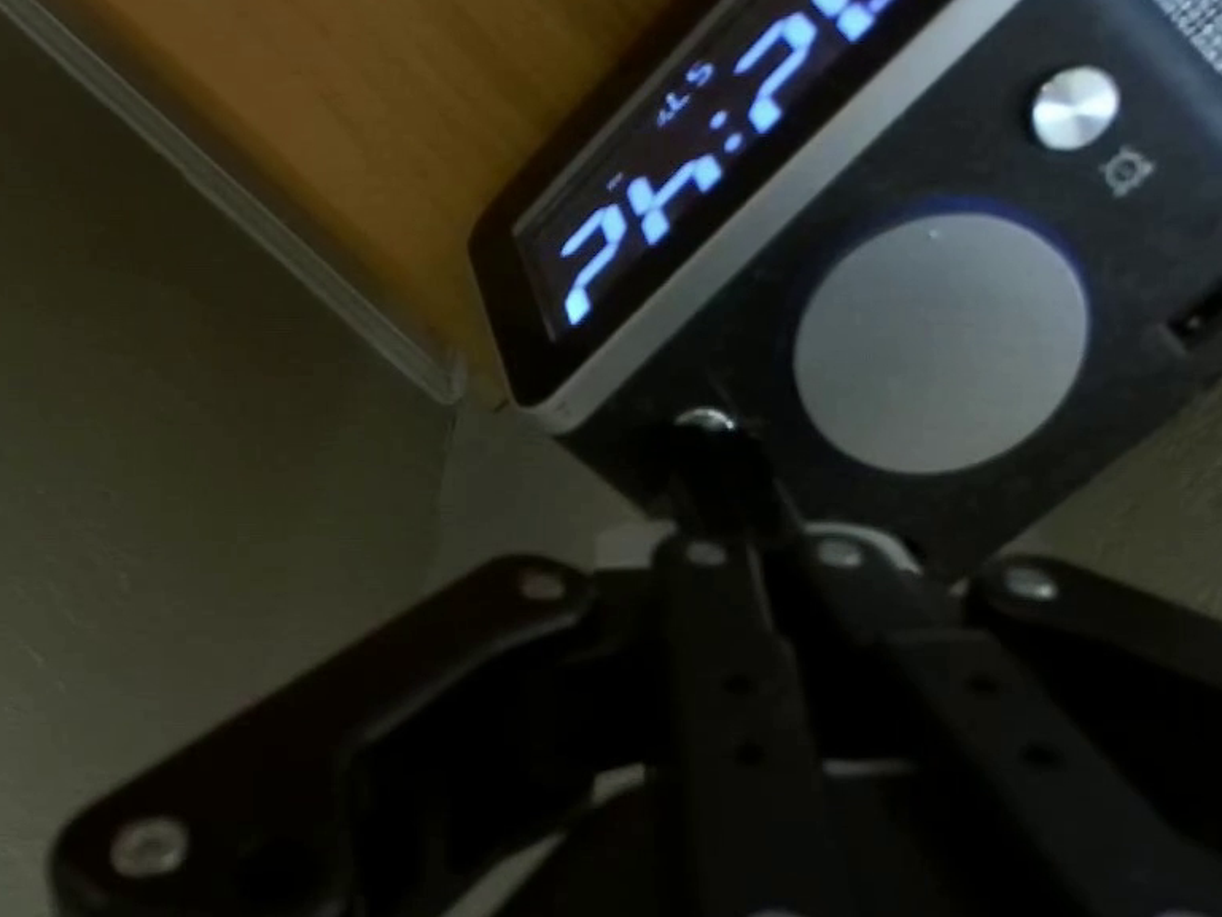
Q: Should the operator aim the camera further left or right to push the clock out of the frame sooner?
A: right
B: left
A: B
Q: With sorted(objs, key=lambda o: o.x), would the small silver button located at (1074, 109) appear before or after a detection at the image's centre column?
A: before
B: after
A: B
